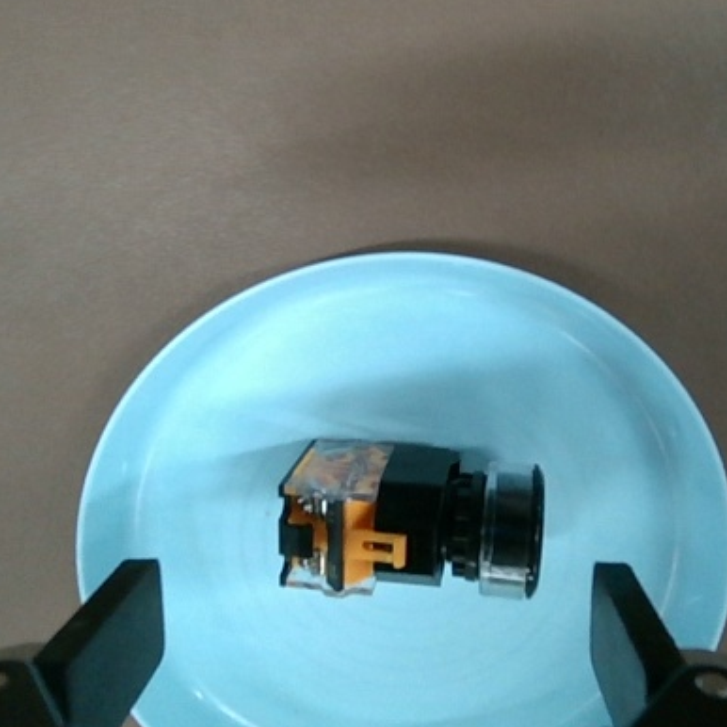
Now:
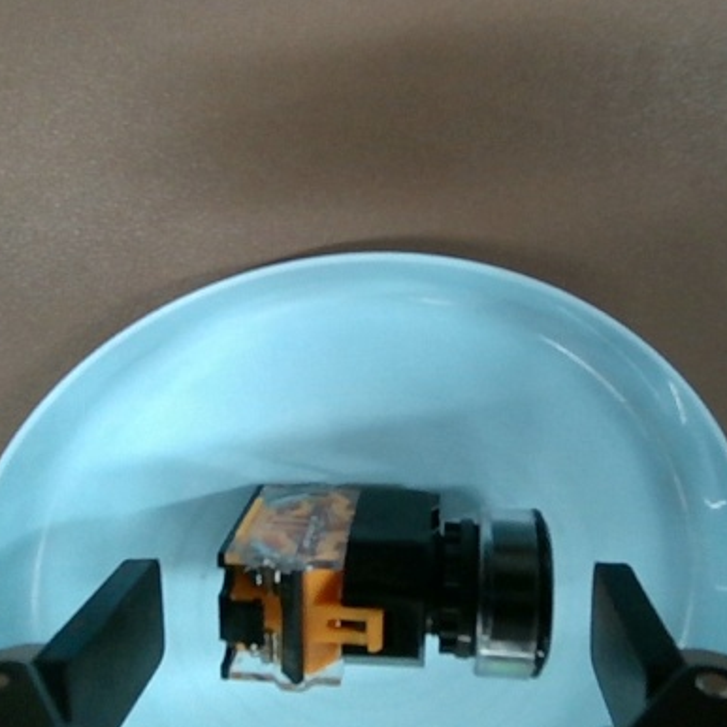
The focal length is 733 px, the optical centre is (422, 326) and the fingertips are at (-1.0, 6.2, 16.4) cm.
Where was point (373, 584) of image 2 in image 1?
[399, 516]
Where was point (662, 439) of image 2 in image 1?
[649, 415]
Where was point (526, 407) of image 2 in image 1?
[534, 382]
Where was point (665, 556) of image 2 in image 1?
[650, 513]
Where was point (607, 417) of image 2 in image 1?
[603, 393]
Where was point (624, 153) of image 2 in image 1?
[621, 165]
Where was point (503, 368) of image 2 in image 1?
[516, 349]
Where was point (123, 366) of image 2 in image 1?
[207, 341]
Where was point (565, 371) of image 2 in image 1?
[569, 354]
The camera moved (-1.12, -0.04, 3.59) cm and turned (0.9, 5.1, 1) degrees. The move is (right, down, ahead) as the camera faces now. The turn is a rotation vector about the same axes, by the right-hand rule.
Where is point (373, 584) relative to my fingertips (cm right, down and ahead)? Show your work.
Match in image 1: (399, 516)
Lens distortion: small
With the camera's turn undone = (399, 516) rotated by (-0.9, -5.1, -1) degrees = (337, 531)
Disparity in y = 531 - 584 = -53 px
Pixels from centre = 531 - 326 = 205 px
Depth = (focal length × move down - pixels from centre × move ahead) / disparity = (733 × (-0.04) - 205 × 3.59) / (-53) = (-29.32 - 735.95) / (-53) = -765.27 / (-53) = 14.4 cm
Right of the camera = (x - centre x) × depth / focal length = (373 - 422) × 14.4 / 733 = -1.0 cm
Down from the camera = (y - centre y) × depth / focal length = (584 - 326) × 14.4 / 733 = 5.1 cm
From the fingertips = (right, down, depth) - fingertips = (-1.0, 5.1, 14.4) - (-1.0, 6.2, 16.4) = (0.0, -1.1, -2.0) cm
If I closed now, would that point be between the fingertips? maybe
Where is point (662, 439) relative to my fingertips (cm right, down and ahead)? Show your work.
Match in image 1: (649, 415)
Lens distortion: small
With the camera's turn undone = (649, 415) rotated by (-0.9, -5.1, -1) degrees = (581, 421)
Disparity in x = 581 - 662 = -81 px
Pixels from centre = 581 - 422 = 159 px
Depth = (focal length × move right - pixels from centre × move ahead) / disparity = (733 × (-1.12) - 159 × 3.59) / (-81) = (-820.96 - 570.81) / (-81) = -1391.77 / (-81) = 17.2 cm
Right of the camera = (x - centre x) × depth / focal length = (662 - 422) × 17.2 / 733 = 5.6 cm
Down from the camera = (y - centre y) × depth / focal length = (439 - 326) × 17.2 / 733 = 2.7 cm
From the fingertips = (right, down, depth) - fingertips = (5.6, 2.7, 17.2) - (-1.0, 6.2, 16.4) = (6.6, -3.5, 0.8) cm
If I closed now, would that point be between the fingertips? no
